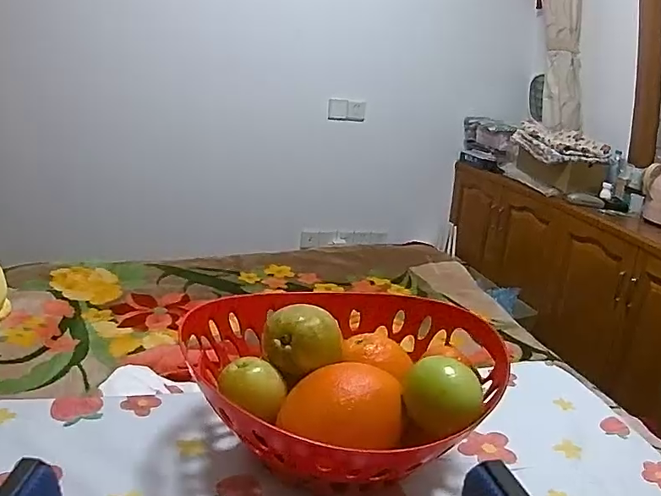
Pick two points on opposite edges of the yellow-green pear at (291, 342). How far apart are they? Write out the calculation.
True size: about 5.9 cm
Edges: (264, 357), (336, 319)
Apparent size = sqrt((336 - 264)^2 + (357 - 319)^2) = 81 px
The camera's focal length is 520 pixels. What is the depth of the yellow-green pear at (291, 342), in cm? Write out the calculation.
Distance = focal length * true size / apparent size = 520 * 5.9 / 81 = 37.9 cm
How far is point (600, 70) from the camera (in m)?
1.728
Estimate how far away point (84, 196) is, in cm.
208.1
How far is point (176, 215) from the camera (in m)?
2.207
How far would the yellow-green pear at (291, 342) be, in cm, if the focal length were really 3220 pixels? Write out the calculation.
Distance = focal length * true size / apparent size = 3220 * 5.9 / 81 = 234.5 cm
